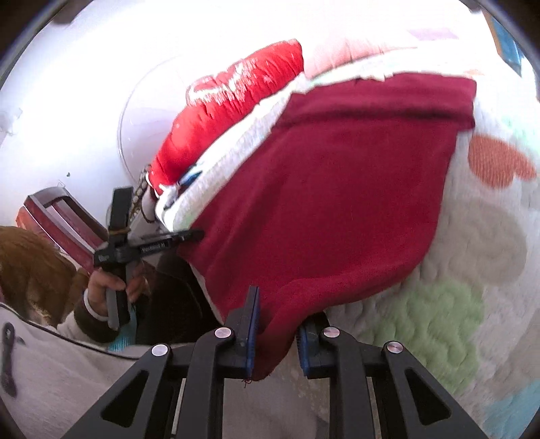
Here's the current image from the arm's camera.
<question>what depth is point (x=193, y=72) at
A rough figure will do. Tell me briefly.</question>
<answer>Close to 120 centimeters.</answer>
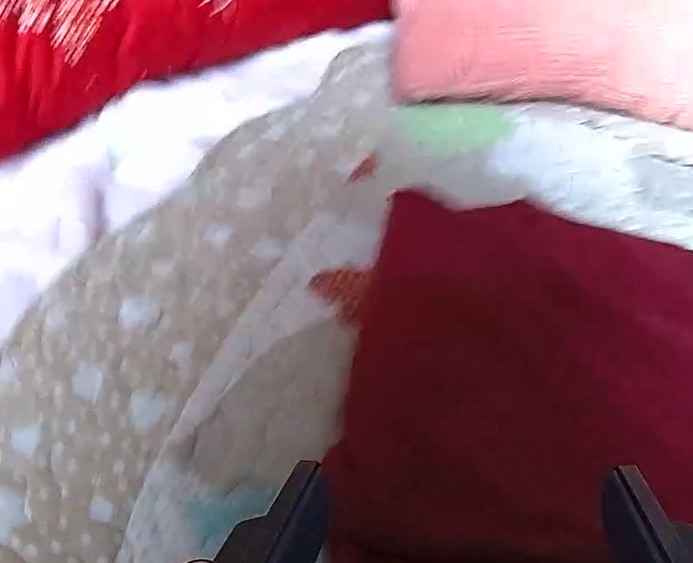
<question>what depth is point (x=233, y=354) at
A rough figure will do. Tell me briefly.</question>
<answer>Close to 19 centimeters.</answer>
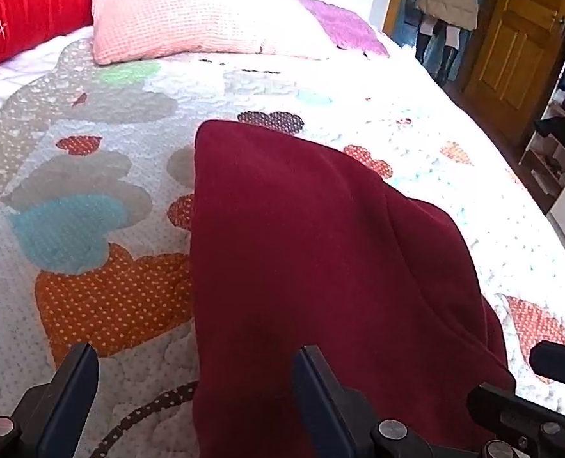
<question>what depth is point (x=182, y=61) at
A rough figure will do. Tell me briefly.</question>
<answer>Close to 52 centimeters.</answer>
